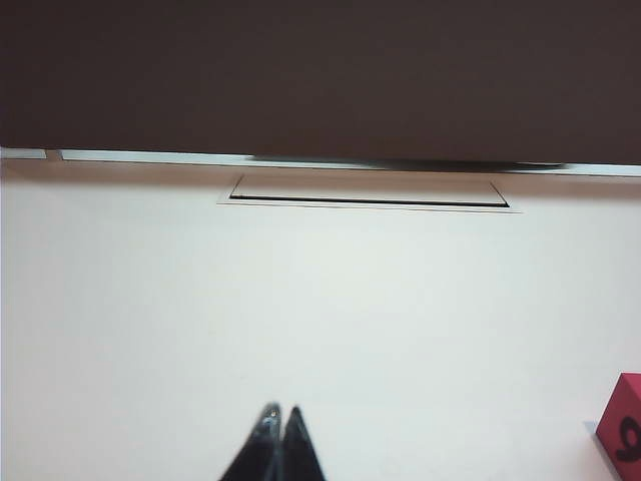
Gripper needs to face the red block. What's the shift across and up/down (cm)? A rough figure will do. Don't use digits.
right eighteen centimetres, down fifteen centimetres
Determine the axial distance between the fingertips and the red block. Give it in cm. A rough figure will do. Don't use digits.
twelve centimetres
